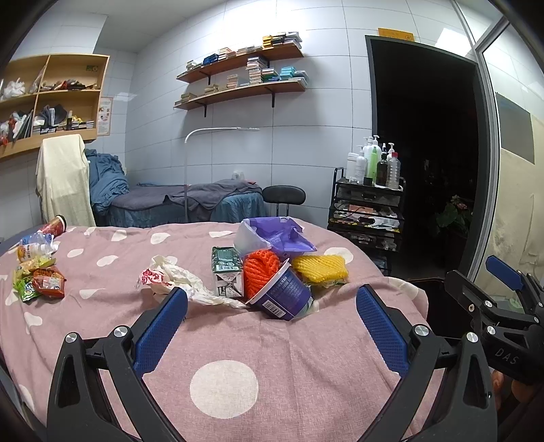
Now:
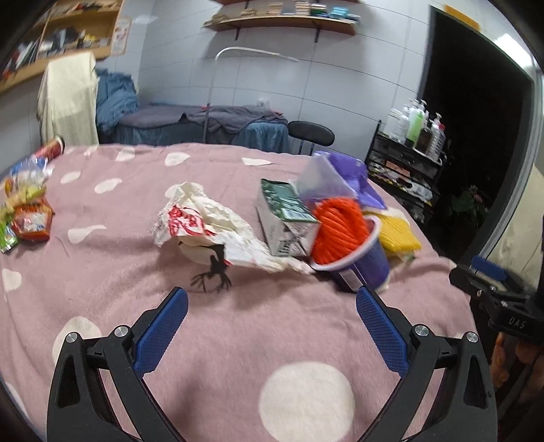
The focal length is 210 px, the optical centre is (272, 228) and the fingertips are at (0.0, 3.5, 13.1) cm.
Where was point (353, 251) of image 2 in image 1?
[264, 286]
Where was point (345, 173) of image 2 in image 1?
[270, 230]
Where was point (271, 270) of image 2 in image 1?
[206, 304]
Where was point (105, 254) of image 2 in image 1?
[107, 305]
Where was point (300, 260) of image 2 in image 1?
[234, 299]
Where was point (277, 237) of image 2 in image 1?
[216, 285]
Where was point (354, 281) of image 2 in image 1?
[276, 309]
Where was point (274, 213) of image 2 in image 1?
[212, 269]
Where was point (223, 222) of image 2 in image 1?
[182, 279]
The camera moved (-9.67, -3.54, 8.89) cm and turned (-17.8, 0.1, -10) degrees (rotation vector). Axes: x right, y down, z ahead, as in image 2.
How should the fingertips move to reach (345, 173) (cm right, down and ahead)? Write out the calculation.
In image 1: (270, 230)
Lens distortion: too large to triangulate
Depth by eye ≈ 27.1 cm
Right of the camera ≈ 10.1 cm
Down from the camera ≈ -7.6 cm
From the fingertips = (right, down, depth) - fingertips = (10.1, -7.6, 27.1) - (0.0, 3.5, 13.1) = (10.1, -11.1, 14.0) cm
Between the fingers? no
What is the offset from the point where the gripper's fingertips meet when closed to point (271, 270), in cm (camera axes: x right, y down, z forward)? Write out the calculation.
In image 1: (206, 304)
Lens distortion: too large to triangulate
Depth by eye ≈ 18.3 cm
Right of the camera = (x - centre x) * depth / focal length = (271 - 272) * 18.3 / 210 = -0.1 cm
Down from the camera = (y - centre y) * depth / focal length = (270 - 228) * 18.3 / 210 = 3.7 cm
From the fingertips = (right, down, depth) - fingertips = (-0.1, 3.7, 18.3) - (0.0, 3.5, 13.1) = (-0.1, 0.2, 5.2) cm
Between the fingers? no
